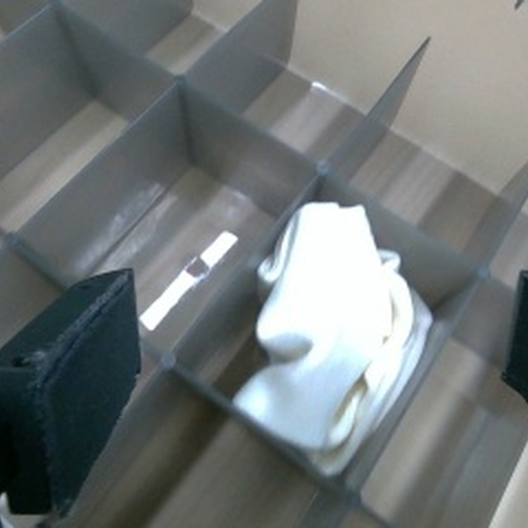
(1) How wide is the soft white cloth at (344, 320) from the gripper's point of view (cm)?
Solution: 5.4
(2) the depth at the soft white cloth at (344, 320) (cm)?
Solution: 14.2
